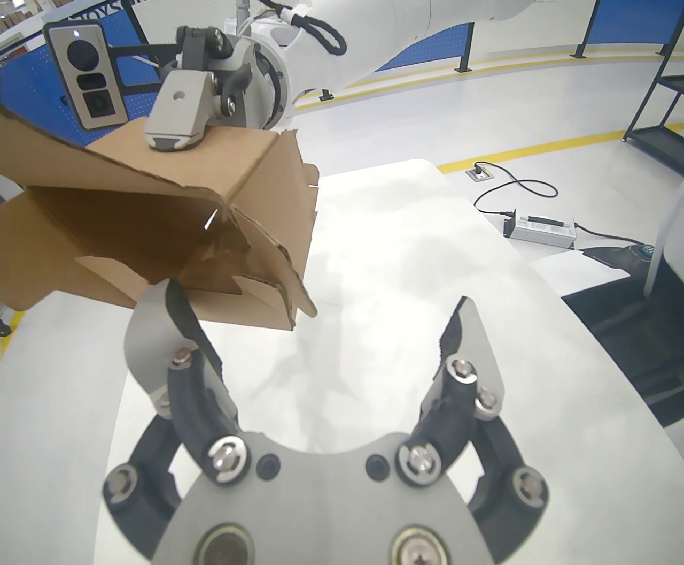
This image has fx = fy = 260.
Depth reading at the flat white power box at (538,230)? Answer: 1.085 m
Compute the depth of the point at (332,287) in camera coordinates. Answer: 0.387 m
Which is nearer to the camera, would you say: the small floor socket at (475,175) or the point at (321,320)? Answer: The point at (321,320)
